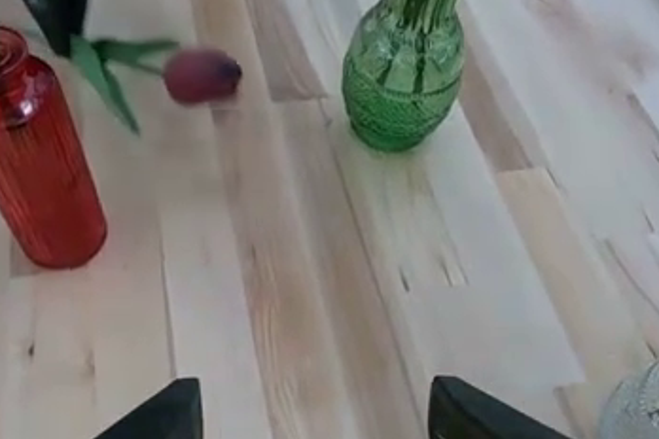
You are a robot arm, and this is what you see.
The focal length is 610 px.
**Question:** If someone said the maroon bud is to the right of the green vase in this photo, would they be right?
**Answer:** no

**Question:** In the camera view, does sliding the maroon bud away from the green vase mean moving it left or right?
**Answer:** left

